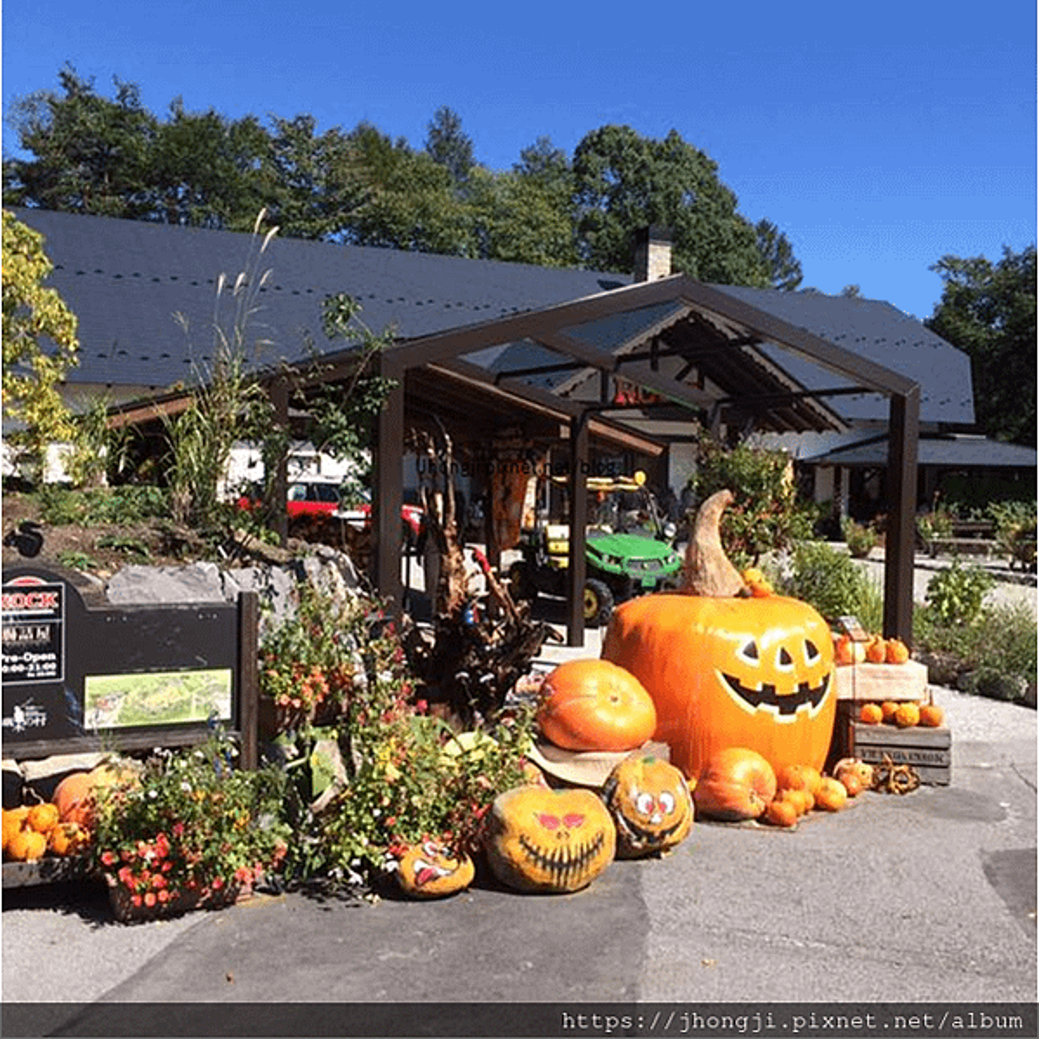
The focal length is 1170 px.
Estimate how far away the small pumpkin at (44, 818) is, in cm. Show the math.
Edges: (26, 818), (59, 818)
Physical size: about 13.8 cm
Size in the image = 59 - 26 = 33 px
Distance = focal length * physical size / size in the image = 1170 * 13.8 / 33 = 489.3 cm
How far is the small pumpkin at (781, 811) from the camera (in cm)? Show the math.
Edges: (761, 817), (801, 817)
Physical size: about 19.9 cm
Size in the image = 801 - 761 = 40 px
Distance = focal length * physical size / size in the image = 1170 * 19.9 / 40 = 582.1 cm
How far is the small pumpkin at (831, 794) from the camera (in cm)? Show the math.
Edges: (830, 777), (830, 812)
Physical size: about 18.8 cm
Size in the image = 812 - 777 = 35 px
Distance = focal length * physical size / size in the image = 1170 * 18.8 / 35 = 628.5 cm
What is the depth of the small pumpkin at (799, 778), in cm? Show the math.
Edges: (777, 776), (820, 781)
Physical size: about 23.5 cm
Size in the image = sqrt((820 - 777)^2 + (781 - 776)^2) = 43 px
Distance = focal length * physical size / size in the image = 1170 * 23.5 / 43 = 639.4 cm
